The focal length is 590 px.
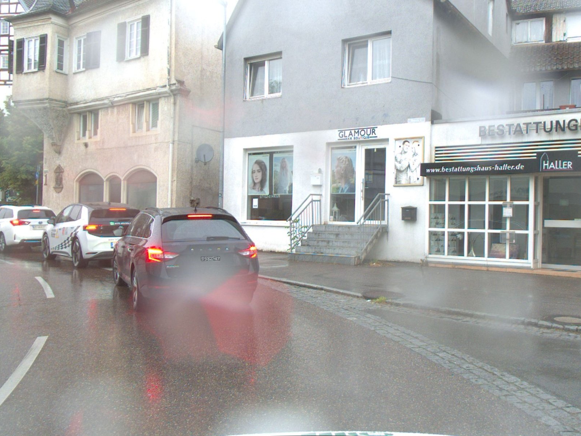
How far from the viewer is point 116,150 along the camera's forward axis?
2445 cm

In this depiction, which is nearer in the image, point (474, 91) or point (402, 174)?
point (402, 174)

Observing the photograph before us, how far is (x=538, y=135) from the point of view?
14.0m

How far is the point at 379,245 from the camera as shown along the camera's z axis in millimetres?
16492

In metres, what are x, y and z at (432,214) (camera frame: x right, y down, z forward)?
(3.72, -0.08, 15.21)

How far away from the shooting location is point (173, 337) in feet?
26.0

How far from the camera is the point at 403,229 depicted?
16.1 meters

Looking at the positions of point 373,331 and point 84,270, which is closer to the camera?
point 373,331

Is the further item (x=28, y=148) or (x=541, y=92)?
(x=28, y=148)

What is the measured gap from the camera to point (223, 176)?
1983 centimetres

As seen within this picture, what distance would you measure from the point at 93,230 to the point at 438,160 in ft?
29.8

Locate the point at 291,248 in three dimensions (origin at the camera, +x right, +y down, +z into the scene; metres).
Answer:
(0.03, 0.91, 18.41)

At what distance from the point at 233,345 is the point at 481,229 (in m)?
8.34

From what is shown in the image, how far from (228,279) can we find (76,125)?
20.7 meters

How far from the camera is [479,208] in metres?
15.2

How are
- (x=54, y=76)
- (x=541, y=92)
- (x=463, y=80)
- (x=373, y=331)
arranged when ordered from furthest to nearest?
(x=54, y=76)
(x=541, y=92)
(x=463, y=80)
(x=373, y=331)

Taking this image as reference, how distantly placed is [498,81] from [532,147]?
8019 mm

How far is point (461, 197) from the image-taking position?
17.5m

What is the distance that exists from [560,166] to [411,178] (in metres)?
4.07

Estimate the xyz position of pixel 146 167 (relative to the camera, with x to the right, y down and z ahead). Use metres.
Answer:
(-5.60, -1.87, 23.08)

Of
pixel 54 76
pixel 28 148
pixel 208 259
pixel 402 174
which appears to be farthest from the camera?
pixel 28 148

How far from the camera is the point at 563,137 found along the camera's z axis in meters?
13.6

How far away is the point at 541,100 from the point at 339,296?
17.0 metres
